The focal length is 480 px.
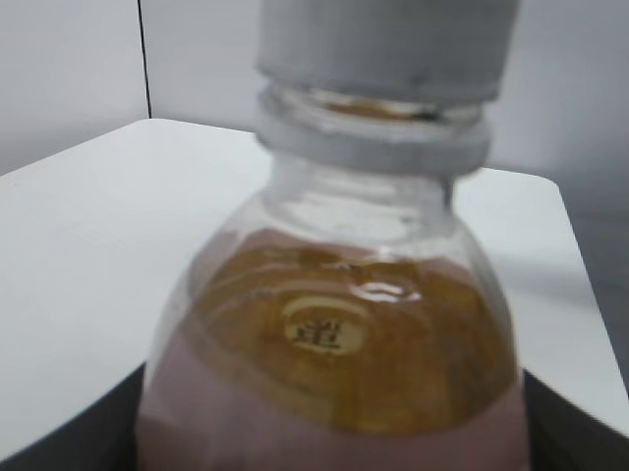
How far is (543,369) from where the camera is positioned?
0.974 ft

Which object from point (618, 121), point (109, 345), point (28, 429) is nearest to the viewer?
point (28, 429)

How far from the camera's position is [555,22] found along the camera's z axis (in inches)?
20.51

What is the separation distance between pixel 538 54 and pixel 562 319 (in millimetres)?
329

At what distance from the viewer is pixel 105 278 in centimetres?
35.6

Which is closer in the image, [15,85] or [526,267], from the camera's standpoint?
[526,267]

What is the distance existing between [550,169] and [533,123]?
0.061 meters

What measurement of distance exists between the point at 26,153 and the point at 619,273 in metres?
0.743

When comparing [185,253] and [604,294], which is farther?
[604,294]

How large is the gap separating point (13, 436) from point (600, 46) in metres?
0.601

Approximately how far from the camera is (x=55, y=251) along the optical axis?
0.384 m

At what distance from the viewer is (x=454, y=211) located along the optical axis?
1.595 feet

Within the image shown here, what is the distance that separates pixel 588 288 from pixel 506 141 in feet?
0.855

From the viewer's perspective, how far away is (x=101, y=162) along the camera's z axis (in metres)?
0.566

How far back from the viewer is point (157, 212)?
0.458 meters

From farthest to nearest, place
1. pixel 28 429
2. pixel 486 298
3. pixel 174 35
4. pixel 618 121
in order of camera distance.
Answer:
pixel 174 35, pixel 618 121, pixel 486 298, pixel 28 429

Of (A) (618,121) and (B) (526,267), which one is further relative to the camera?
(A) (618,121)

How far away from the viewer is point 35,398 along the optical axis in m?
0.252

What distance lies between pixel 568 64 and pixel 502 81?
0.223 feet

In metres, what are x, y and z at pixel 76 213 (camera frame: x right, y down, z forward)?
(-0.218, -0.005, 0.446)

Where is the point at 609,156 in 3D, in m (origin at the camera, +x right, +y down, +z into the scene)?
(0.337, -0.072, 0.557)

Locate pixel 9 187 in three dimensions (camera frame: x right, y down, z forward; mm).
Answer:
(-303, -31, 484)

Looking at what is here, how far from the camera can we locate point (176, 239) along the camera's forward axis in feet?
1.356
